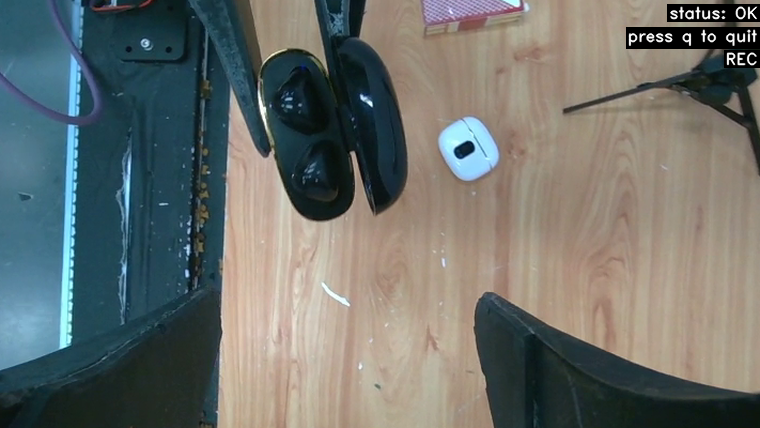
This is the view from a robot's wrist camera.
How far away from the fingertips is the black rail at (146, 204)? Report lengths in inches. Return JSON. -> {"result_in": 14.5}
